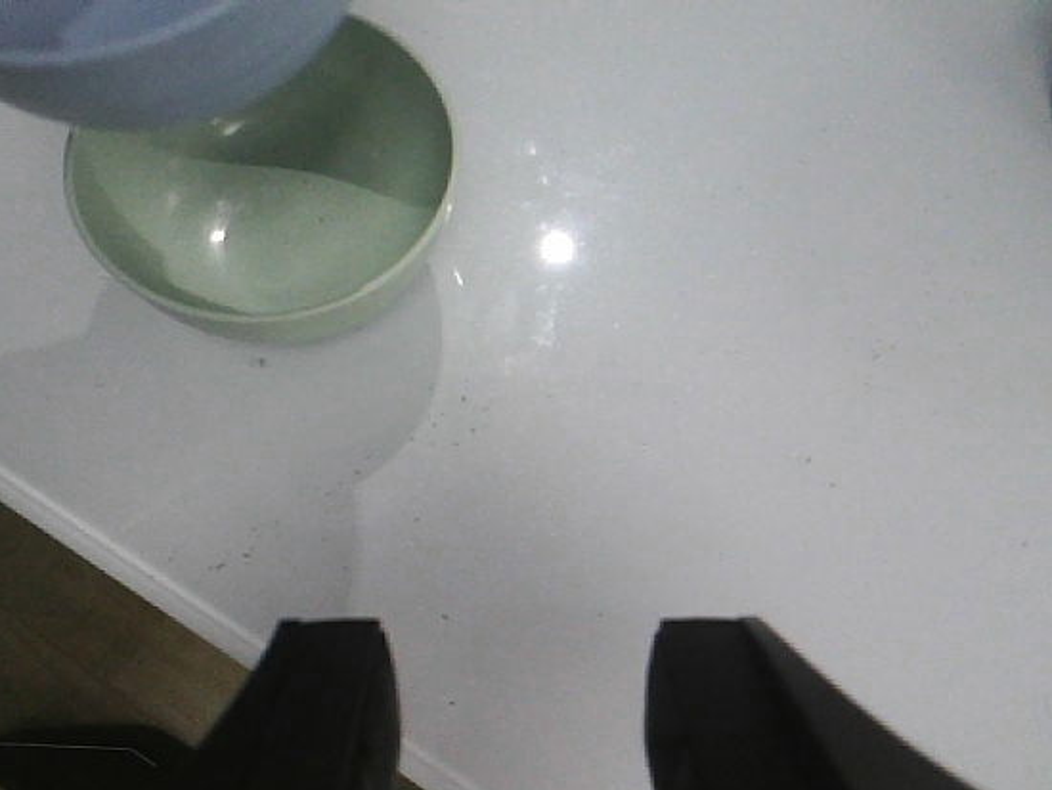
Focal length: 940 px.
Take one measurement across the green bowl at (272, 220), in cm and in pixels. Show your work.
Physical size ~ 12.4 cm
Opposite edges: (109, 271), (449, 132)
Apparent size = sqrt((449 - 109)**2 + (271 - 132)**2) = 367 px
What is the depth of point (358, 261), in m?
0.371
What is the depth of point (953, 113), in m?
0.416
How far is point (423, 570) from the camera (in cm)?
33.4
